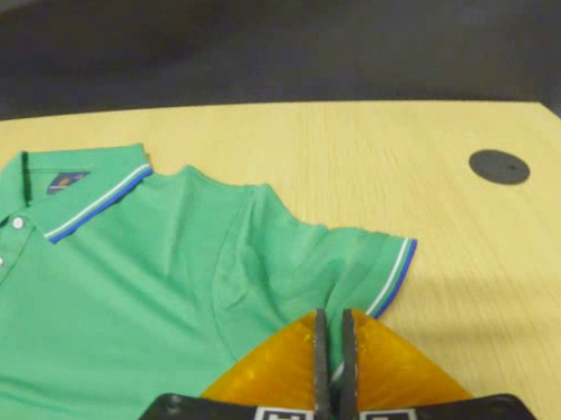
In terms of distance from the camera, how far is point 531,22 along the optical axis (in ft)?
0.85

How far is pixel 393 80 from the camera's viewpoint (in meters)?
0.36

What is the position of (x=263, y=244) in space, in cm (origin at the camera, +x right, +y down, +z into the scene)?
(-1.0, 2.3, 21.2)

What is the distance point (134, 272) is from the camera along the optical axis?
7.68 inches

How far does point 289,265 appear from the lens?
201 mm

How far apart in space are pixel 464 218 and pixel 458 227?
0.01m

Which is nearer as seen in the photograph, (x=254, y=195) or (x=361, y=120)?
(x=254, y=195)

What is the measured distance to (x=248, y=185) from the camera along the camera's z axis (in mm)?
257

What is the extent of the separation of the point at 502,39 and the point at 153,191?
1.258 ft

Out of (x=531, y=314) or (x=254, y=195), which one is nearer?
(x=531, y=314)

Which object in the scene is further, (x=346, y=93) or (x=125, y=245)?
(x=346, y=93)

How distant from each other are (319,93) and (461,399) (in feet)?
1.24

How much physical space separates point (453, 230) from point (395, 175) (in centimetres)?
7.1

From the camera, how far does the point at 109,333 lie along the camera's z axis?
0.538ft

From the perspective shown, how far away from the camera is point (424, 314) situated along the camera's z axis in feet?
0.55

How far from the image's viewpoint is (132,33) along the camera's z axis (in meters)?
0.35

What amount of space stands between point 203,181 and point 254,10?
0.711 ft

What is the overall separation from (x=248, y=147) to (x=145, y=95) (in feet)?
0.70

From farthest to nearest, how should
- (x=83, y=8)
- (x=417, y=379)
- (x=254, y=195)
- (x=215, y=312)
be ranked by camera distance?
(x=83, y=8), (x=254, y=195), (x=215, y=312), (x=417, y=379)

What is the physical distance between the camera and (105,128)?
0.36m

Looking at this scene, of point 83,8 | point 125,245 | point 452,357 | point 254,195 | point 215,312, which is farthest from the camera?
point 83,8

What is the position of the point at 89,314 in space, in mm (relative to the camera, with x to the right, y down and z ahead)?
(-110, 70, 174)

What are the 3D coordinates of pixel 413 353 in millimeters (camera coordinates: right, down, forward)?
(42, 58, 107)
